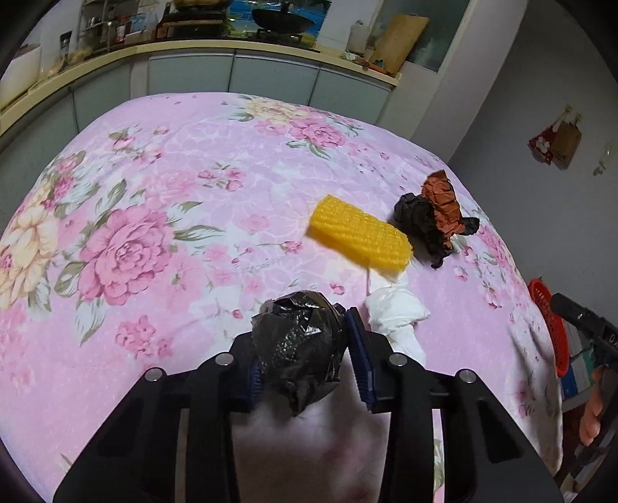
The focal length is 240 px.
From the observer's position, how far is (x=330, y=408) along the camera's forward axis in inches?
4.19

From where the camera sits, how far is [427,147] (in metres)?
0.913

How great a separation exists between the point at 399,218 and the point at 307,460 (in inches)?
7.81

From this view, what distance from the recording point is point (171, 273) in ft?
0.415

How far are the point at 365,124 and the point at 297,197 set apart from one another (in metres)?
0.282

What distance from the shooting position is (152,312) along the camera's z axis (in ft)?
0.359

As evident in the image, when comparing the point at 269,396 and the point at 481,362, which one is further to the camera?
the point at 481,362

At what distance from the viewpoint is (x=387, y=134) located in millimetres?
386

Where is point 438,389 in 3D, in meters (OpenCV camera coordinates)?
(0.045, 0.046, 0.065)

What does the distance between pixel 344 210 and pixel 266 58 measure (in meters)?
0.934

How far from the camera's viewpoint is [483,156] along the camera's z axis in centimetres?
163.4

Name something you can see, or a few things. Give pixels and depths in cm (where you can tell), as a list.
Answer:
- pink floral bedspread [162, 216]: 14.7 cm
- orange-black wrapper [437, 213]: 16.3 cm
- crumpled black bag [298, 339]: 8.2 cm
- yellow sponge [359, 235]: 16.3 cm
- white tissue [394, 306]: 13.2 cm
- kitchen counter [216, 44]

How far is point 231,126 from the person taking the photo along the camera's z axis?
0.801ft

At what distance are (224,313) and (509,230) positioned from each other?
7.463 feet

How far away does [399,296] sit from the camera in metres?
0.136

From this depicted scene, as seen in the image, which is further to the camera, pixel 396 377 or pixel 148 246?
pixel 148 246

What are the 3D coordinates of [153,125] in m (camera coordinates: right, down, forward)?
(-0.184, -0.156, 0.207)

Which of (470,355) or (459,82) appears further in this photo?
(459,82)
